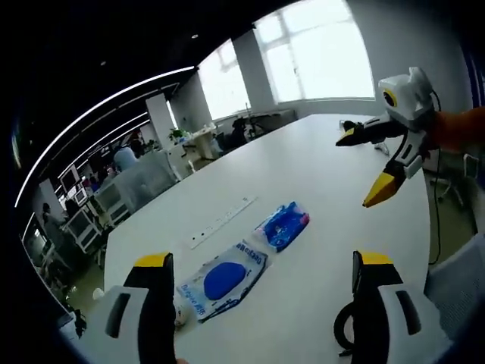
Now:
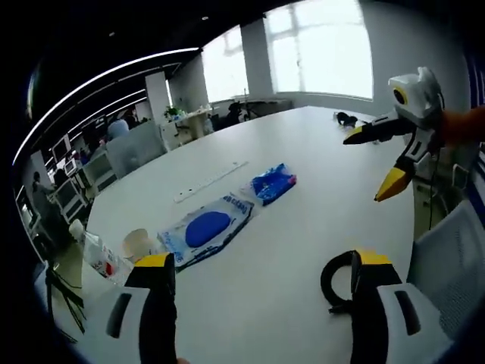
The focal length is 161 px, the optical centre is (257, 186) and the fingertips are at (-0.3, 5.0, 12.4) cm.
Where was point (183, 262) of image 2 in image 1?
[206, 315]
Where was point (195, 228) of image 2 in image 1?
[213, 280]
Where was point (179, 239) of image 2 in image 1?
[198, 291]
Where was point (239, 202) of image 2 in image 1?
[252, 252]
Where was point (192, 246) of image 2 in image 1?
[212, 299]
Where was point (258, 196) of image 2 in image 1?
[271, 244]
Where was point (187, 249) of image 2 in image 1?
[208, 302]
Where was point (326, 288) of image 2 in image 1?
[339, 335]
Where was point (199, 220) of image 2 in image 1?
[216, 271]
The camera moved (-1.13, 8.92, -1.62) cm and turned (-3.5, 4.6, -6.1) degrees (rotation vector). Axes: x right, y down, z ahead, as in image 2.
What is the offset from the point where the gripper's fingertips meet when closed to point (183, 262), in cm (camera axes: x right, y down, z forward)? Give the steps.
In image 1: (206, 315)
Lens distortion: too large to triangulate
Estimated depth ≈ 25.8 cm
Right of the camera ≈ -14.1 cm
Down from the camera ≈ 14.4 cm
Offset = (right, down, depth) - fingertips = (-14.1, 14.4, 25.8) - (-0.3, 5.0, 12.4) = (-13.8, 9.4, 13.4) cm
Between the fingers? no
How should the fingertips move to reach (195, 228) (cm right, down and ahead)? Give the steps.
In image 1: (213, 280)
Lens distortion: too large to triangulate
Estimated depth ≈ 32.8 cm
Right of the camera ≈ -13.6 cm
Down from the camera ≈ 9.2 cm
Offset = (right, down, depth) - fingertips = (-13.6, 9.2, 32.8) - (-0.3, 5.0, 12.4) = (-13.3, 4.2, 20.4) cm
Between the fingers? no
